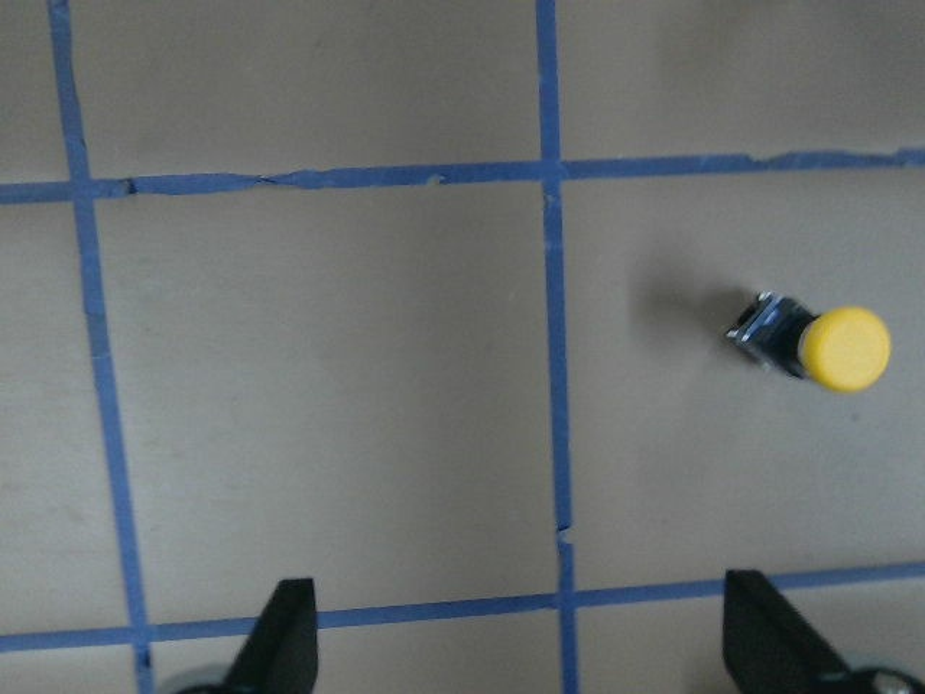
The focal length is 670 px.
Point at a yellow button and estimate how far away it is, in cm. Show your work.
Position in the image: (846, 343)
Edges: (816, 379), (877, 318)
Size in the image = √((877 − 816)² + (379 − 318)²) = 86 px
True size ≈ 3.7 cm
Distance from the camera = focal length × true size ÷ size in the image = 670 × 3.7 ÷ 86 = 28.8 cm
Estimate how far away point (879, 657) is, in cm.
39.9
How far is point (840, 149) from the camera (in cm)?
35.5
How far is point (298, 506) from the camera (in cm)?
36.6
